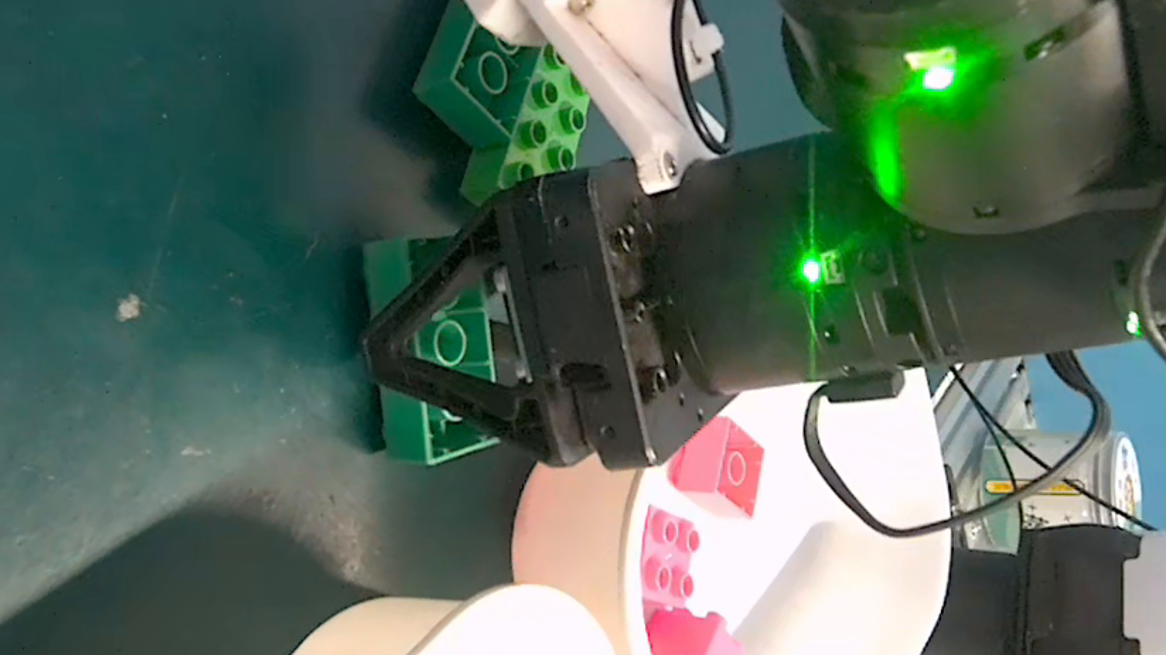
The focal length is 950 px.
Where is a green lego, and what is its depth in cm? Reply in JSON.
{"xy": [478, 75], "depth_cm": 30.5}
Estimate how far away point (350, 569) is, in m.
0.28
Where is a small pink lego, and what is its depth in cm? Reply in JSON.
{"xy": [713, 470], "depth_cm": 39.1}
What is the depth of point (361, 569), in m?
0.28
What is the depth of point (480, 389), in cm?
25.2
